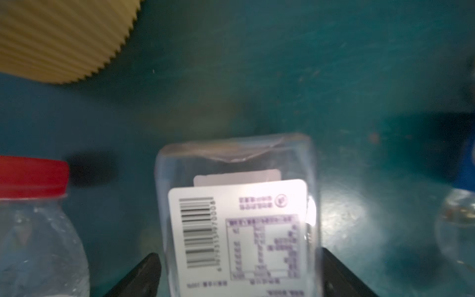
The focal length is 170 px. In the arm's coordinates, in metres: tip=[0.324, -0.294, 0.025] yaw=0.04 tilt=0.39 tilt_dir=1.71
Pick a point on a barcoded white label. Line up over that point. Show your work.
Barcoded white label: pixel (238, 226)
Spot straight below the gripper: (232, 260)
Error right in the image: about 0.003 m
Error up in the image: about 0.030 m
Image right, in the arm's axes = (cos(yaw), sin(yaw)) = (cos(0.04), sin(0.04)) = (0.999, 0.040)
Image up, in the arm's axes = (-sin(yaw), cos(yaw)) = (-0.040, 0.999)
Move = error right * image right + error up * image up = 0.003 * (0.999, 0.040) + 0.030 * (-0.040, 0.999) = (0.002, 0.030) m
Goal = tip + move = (0.324, -0.294) + (0.002, 0.030) = (0.326, -0.264) m
Distance to move = sqrt(0.002^2 + 0.030^2) = 0.030 m
Lined up before the move (within 0.02 m)? 0.030 >= 0.02, so no
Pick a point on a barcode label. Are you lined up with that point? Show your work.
Barcode label: pixel (197, 208)
Spot straight below the gripper: (232, 260)
Error right in the image: about -0.013 m
Error up in the image: about 0.037 m
Image right, in the arm's axes = (cos(yaw), sin(yaw)) = (cos(0.04), sin(0.04)) = (0.999, 0.040)
Image up, in the arm's axes = (-sin(yaw), cos(yaw)) = (-0.040, 0.999)
Move = error right * image right + error up * image up = -0.013 * (0.999, 0.040) + 0.037 * (-0.040, 0.999) = (-0.014, 0.036) m
Goal = tip + move = (0.324, -0.294) + (-0.014, 0.036) = (0.310, -0.258) m
Distance to move = sqrt((-0.014)^2 + 0.036^2) = 0.039 m
Lined up (within 0.02 m)? 0.039 >= 0.02, so no
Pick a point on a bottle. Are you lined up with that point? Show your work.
Bottle: pixel (42, 269)
Spot straight below the gripper: (232, 260)
Error right in the image: about -0.094 m
Error up in the image: about 0.004 m
Image right, in the arm's axes = (cos(yaw), sin(yaw)) = (cos(0.04), sin(0.04)) = (0.999, 0.040)
Image up, in the arm's axes = (-sin(yaw), cos(yaw)) = (-0.040, 0.999)
Move = error right * image right + error up * image up = -0.094 * (0.999, 0.040) + 0.004 * (-0.040, 0.999) = (-0.094, 0.000) m
Goal = tip + move = (0.324, -0.294) + (-0.094, 0.000) = (0.230, -0.294) m
Distance to move = sqrt((-0.094)^2 + 0.000^2) = 0.094 m
Lined up (within 0.02 m)? 0.094 >= 0.02, so no
